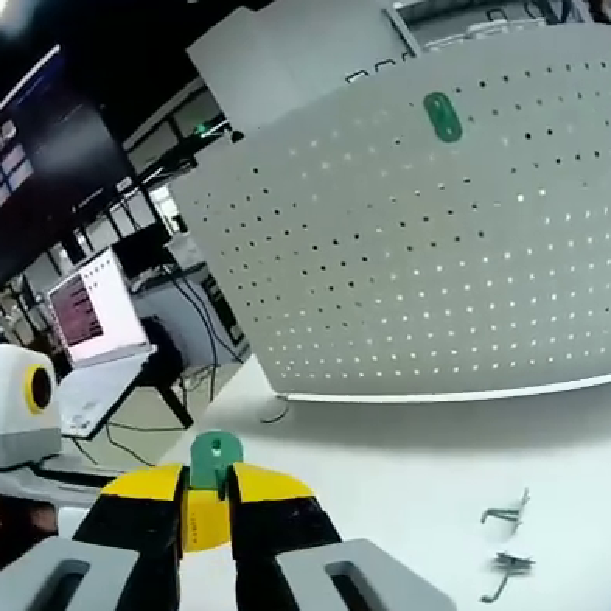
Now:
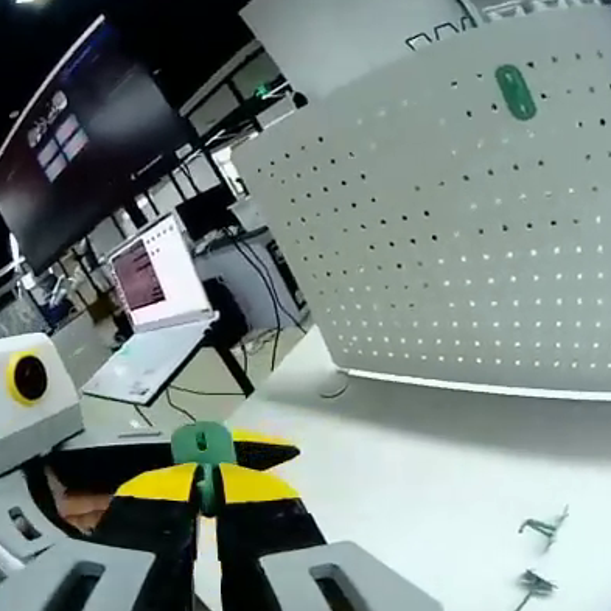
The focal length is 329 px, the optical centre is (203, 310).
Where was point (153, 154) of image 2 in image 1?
[94, 188]
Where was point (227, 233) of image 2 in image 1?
[162, 272]
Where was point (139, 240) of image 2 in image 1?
[76, 274]
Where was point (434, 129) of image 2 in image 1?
[363, 157]
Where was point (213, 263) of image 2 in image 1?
[149, 301]
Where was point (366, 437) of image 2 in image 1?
[310, 455]
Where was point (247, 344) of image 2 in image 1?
[186, 380]
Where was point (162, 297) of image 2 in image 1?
[100, 331]
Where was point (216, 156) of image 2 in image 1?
[154, 194]
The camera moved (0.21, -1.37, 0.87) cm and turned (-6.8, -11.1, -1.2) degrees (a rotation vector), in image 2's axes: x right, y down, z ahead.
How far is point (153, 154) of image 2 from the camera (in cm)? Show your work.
In image 1: (94, 188)
Lens distortion: too large to triangulate
Depth ≈ 52.6 cm
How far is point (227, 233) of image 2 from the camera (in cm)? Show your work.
In image 1: (162, 272)
Lens distortion: small
With the camera's turn undone = (162, 272) rotated by (6.8, 11.1, 1.2) degrees = (227, 232)
Parallax in y = 232 - 233 = -1 px, too small to triangulate
Depth ≈ 256.7 cm
